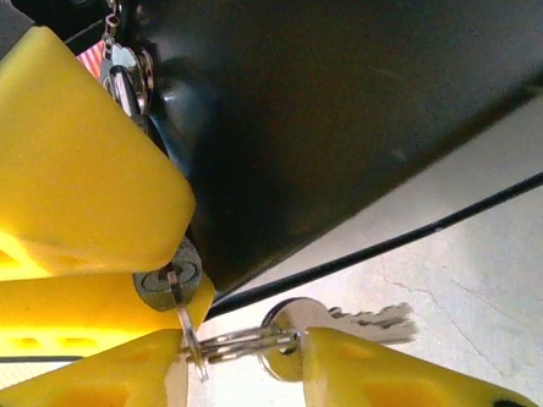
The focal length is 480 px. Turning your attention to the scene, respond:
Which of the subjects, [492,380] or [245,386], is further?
[245,386]

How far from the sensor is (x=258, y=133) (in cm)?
7.2

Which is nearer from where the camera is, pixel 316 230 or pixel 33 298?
pixel 316 230

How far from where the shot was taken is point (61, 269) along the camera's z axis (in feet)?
0.224

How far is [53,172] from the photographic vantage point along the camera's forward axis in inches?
2.56

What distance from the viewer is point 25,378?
0.641 meters

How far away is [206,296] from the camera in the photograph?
0.101 m

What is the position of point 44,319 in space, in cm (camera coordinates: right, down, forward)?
(-4.7, 2.4, 9.8)

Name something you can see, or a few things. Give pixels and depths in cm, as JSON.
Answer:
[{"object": "black box", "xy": [365, 37], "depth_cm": 5.2}]

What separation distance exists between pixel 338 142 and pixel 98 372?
0.050m

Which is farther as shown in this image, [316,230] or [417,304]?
[417,304]

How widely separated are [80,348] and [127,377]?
4.3cm

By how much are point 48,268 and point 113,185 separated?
15 millimetres

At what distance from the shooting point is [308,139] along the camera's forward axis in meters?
0.063

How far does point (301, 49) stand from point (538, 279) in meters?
0.235

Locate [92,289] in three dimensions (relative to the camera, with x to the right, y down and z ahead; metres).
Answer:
(-0.039, 0.018, 0.102)

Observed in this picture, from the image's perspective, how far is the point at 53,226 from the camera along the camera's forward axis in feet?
0.209

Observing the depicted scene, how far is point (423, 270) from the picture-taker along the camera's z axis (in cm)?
30.4
